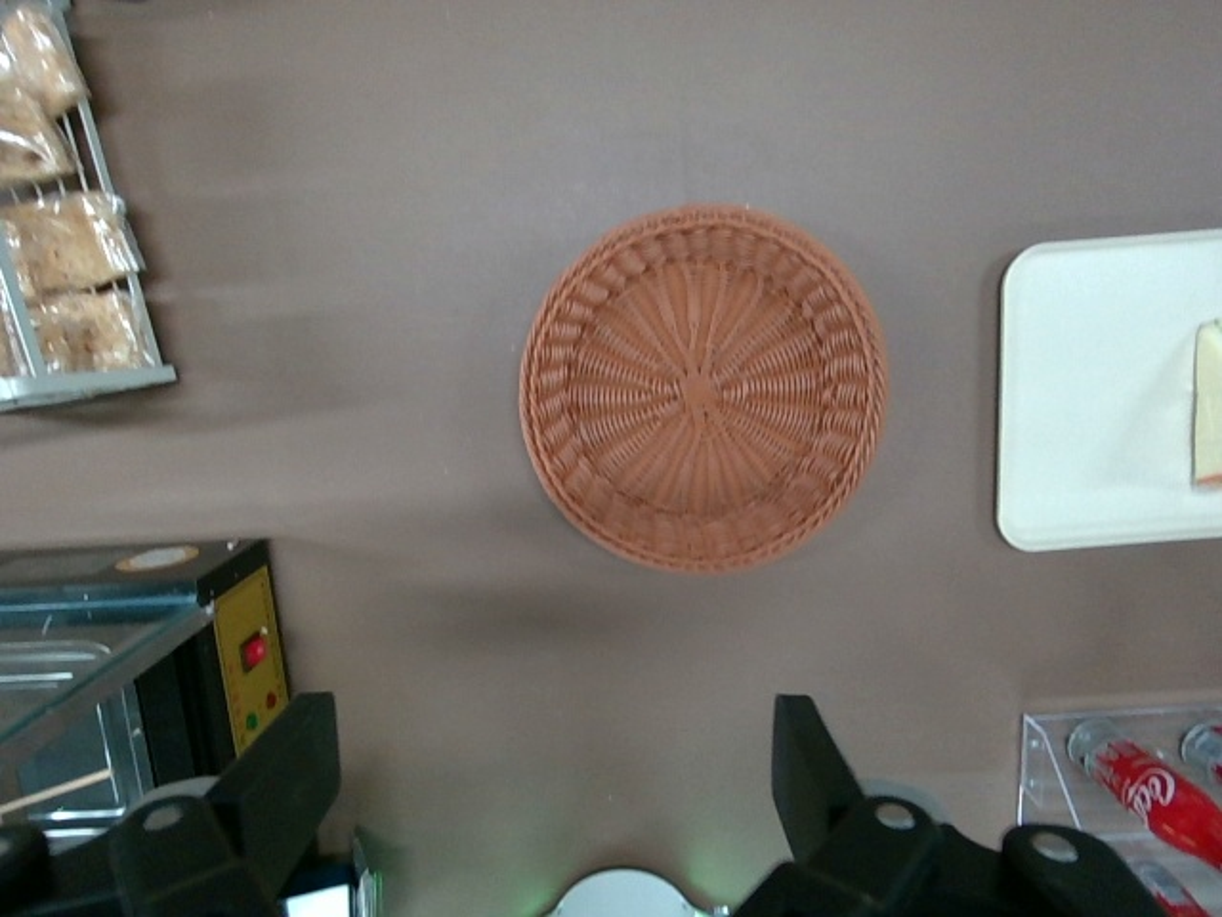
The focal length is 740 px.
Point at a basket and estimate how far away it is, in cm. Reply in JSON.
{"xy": [707, 362], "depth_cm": 62.9}
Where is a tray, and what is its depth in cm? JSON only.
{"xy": [1100, 314], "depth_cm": 63.0}
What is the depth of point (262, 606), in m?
0.657
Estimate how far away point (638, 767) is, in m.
0.719
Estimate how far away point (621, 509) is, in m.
0.645
